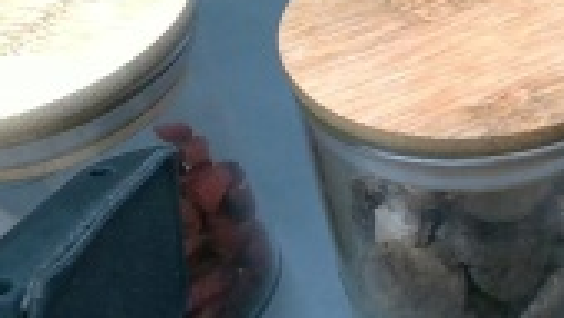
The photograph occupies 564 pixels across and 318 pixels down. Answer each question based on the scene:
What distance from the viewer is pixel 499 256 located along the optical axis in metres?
0.120

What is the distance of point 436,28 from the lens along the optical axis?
121 millimetres

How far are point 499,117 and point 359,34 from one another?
3.3 centimetres

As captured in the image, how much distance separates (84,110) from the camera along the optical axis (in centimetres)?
13.5

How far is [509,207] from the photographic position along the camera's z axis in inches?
4.36

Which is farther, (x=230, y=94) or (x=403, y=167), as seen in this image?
(x=230, y=94)

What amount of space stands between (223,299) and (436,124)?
0.095 metres

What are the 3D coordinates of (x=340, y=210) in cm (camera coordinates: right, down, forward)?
(1.1, 0.9, 13.2)

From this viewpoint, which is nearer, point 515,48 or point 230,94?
point 515,48

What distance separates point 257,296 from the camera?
0.193 metres

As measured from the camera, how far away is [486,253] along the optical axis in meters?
0.119

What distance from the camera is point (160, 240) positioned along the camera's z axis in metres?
0.094

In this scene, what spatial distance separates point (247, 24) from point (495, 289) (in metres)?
0.200

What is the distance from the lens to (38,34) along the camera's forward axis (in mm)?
152

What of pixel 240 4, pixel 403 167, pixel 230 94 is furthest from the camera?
pixel 240 4

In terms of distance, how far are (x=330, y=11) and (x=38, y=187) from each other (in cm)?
6.5

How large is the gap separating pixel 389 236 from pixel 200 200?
0.057 m

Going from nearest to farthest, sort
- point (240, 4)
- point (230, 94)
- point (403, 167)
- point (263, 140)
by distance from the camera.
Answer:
point (403, 167) < point (263, 140) < point (230, 94) < point (240, 4)

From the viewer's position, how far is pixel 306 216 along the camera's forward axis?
0.216 m

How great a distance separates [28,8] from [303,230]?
0.095 m

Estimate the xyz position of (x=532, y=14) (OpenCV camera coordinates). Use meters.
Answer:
(0.043, -0.025, 0.117)

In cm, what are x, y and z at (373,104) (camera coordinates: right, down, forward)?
(1.4, -0.8, 11.0)
